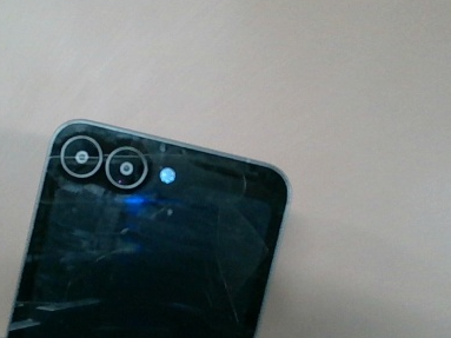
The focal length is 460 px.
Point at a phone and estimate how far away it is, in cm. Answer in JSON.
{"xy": [154, 231], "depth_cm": 13.8}
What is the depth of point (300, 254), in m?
0.19
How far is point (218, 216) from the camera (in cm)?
13.8
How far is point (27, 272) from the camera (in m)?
0.14
